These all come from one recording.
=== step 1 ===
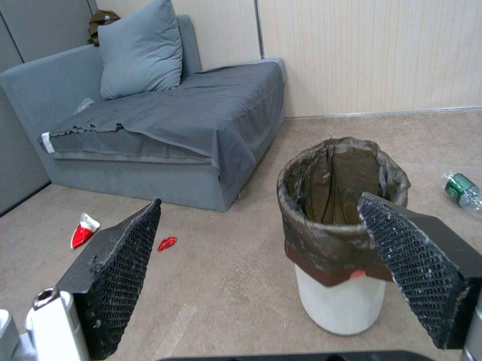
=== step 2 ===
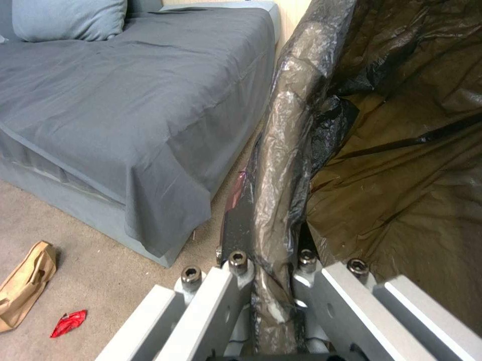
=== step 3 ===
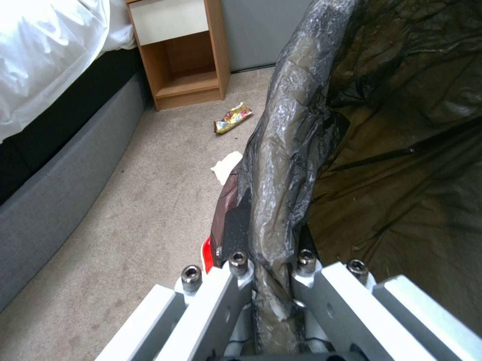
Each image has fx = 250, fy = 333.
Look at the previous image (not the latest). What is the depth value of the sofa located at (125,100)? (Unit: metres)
0.51

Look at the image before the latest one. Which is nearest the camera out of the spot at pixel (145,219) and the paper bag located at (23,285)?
spot at pixel (145,219)

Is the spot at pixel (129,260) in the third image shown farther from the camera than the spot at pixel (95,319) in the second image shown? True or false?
true

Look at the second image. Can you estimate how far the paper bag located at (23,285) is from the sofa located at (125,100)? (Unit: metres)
0.41

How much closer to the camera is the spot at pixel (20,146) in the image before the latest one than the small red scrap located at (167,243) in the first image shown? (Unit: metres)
0.32

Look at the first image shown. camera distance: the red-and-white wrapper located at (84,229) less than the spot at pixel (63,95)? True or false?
true

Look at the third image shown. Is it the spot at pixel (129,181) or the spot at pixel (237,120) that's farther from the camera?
spot at pixel (237,120)

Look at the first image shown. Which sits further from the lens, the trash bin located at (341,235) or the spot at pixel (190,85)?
spot at pixel (190,85)

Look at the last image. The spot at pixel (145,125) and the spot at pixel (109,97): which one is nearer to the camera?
spot at pixel (109,97)

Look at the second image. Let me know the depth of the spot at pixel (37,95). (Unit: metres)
0.59

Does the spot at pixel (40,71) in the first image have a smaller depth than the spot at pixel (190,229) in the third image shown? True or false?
false

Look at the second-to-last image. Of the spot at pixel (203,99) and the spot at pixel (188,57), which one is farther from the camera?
spot at pixel (188,57)

